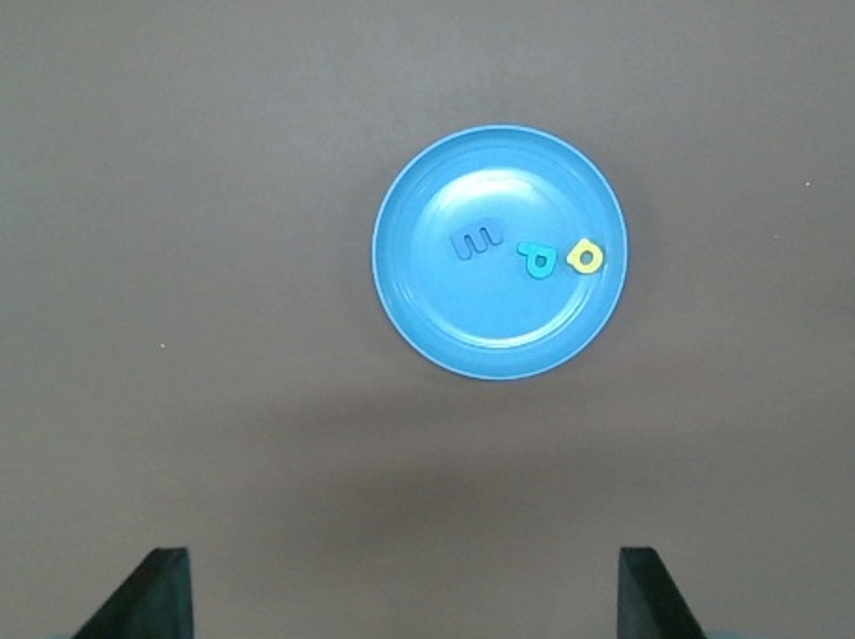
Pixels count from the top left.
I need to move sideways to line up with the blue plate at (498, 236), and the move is 4.6 centimeters right.
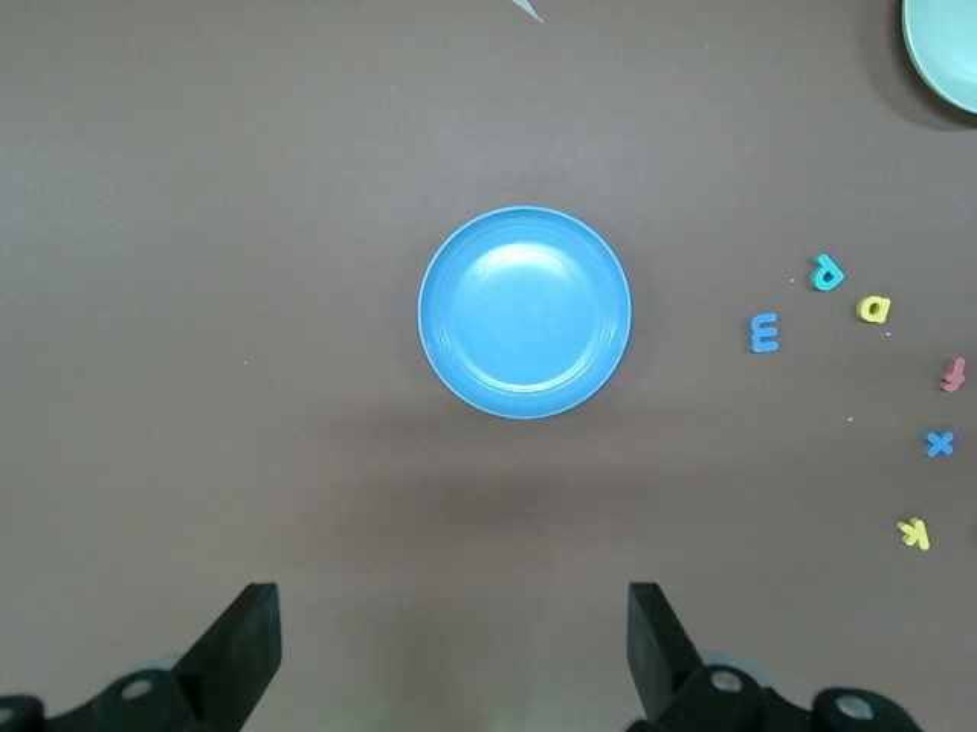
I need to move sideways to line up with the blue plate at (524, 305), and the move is 3.9 centimeters right.
